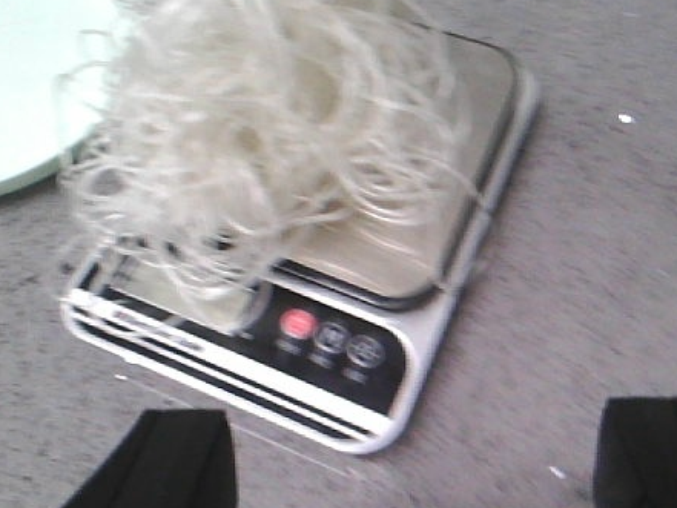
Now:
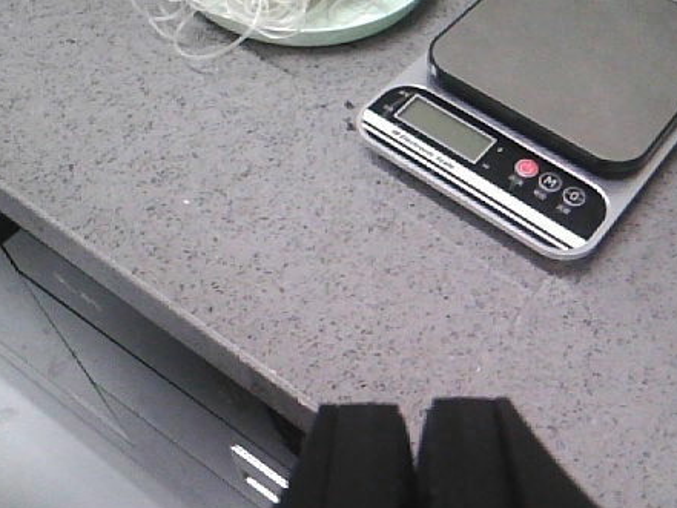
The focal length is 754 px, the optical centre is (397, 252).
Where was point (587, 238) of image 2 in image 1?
[392, 413]
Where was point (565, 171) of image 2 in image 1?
[347, 312]
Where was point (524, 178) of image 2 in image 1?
[296, 341]
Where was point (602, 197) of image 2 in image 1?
[401, 341]
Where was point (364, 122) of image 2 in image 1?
[74, 308]
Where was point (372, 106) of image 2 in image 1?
[81, 283]
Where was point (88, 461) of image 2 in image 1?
out of view
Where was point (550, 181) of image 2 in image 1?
[331, 336]
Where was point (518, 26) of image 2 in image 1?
hidden
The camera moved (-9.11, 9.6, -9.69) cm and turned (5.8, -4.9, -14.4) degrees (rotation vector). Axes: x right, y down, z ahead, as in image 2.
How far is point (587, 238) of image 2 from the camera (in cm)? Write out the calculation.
In image 1: (392, 413)
Lens distortion: small
Without the rotation = (392, 413) rotated by (-5.8, 4.9, 14.4) degrees = (406, 496)
Parallax in y = 496 − 238 = 258 px
Pixels from centre = 496 − 252 = 244 px
Depth = (focal length × move down − pixels from centre × move ahead) ÷ parallax = (754 × 9.6 − 244 × (-9.69)) ÷ 258 = (7238.4 − (-2364.36)) ÷ 258 = 9602.76 ÷ 258 = 37.2 cm
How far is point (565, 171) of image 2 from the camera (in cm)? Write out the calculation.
In image 1: (347, 312)
Lens distortion: small
Without the rotation = (347, 312) rotated by (-5.8, 4.9, 14.4) degrees = (388, 382)
Parallax in y = 382 − 171 = 211 px
Pixels from centre = 382 − 252 = 130 px
Depth = (focal length × move down − pixels from centre × move ahead) ÷ parallax = (754 × 9.6 − 130 × (-9.69)) ÷ 211 = (7238.4 − (-1259.7)) ÷ 211 = 8498.1 ÷ 211 = 40.3 cm
